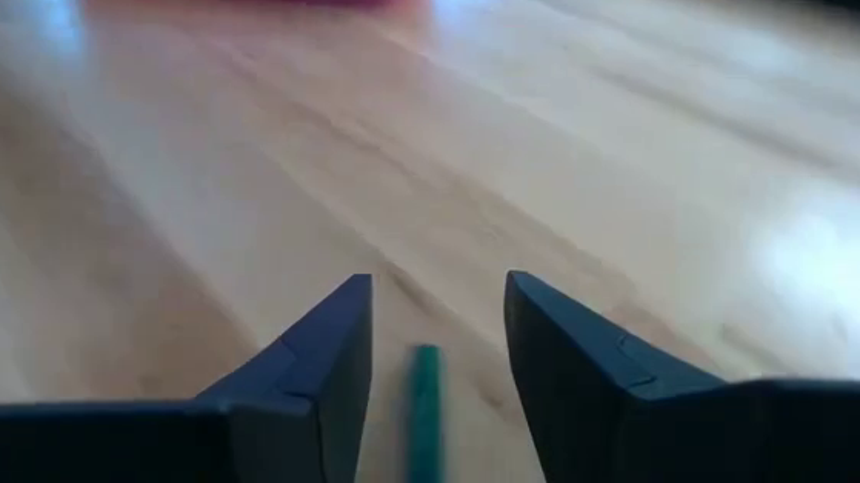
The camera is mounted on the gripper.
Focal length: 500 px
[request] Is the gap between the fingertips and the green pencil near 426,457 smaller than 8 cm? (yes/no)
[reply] yes
